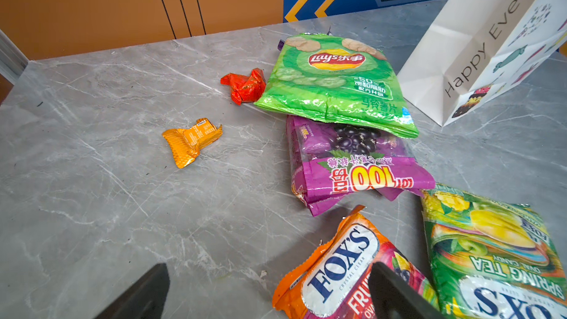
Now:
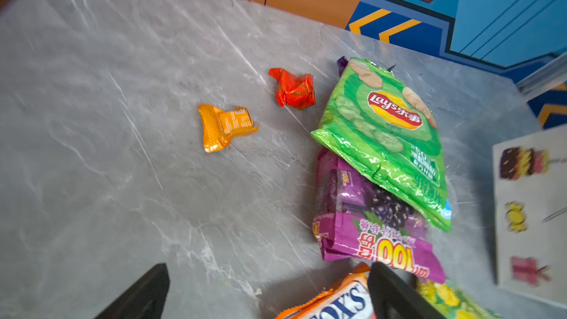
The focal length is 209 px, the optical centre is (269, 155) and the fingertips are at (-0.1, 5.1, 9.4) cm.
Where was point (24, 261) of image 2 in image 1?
out of view
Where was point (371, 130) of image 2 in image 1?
[312, 81]
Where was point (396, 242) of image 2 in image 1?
[369, 165]
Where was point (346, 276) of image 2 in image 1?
[340, 223]
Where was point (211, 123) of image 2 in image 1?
[177, 142]
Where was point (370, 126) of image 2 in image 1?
[311, 79]
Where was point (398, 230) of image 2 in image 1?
[369, 155]
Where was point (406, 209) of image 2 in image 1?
[372, 134]
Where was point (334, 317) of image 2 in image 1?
[339, 264]
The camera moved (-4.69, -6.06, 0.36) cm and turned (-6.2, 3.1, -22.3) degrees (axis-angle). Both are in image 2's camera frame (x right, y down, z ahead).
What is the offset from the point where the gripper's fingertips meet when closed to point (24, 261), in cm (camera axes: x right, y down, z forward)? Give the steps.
Match in image 1: out of view, so can't triangulate
Estimated depth ≈ 19.6 cm
Right of the camera ≈ -23.1 cm
Down from the camera ≈ 9.4 cm
Offset = (right, down, depth) − fingertips = (-23.1, 9.4, 19.6) − (-0.1, 5.1, 9.4) = (-23.0, 4.3, 10.2) cm
Between the fingers? no
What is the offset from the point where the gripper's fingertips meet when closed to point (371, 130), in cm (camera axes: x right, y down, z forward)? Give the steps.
Match in image 1: (312, 81)
Lens distortion: small
Without the rotation = (312, 81) rotated by (6.2, -3.1, 22.3) degrees = (332, 77)
Disparity in y = 77 − 130 = -53 px
Pixels from centre = 77 − 155 = -78 px
Depth = (focal length × move down − pixels from centre × move ahead) ÷ disparity = (209 × (-6.06) − (-78) × 0.36) ÷ (-53) = (-1266.54 − (-28.08)) ÷ (-53) = -1238.46 ÷ (-53) = 23.4 cm
Right of the camera ≈ 11.4 cm
Down from the camera ≈ -2.6 cm
Offset = (right, down, depth) − fingertips = (11.4, -2.6, 23.4) − (-0.1, 5.1, 9.4) = (11.5, -7.7, 14.0) cm
Between the fingers? no
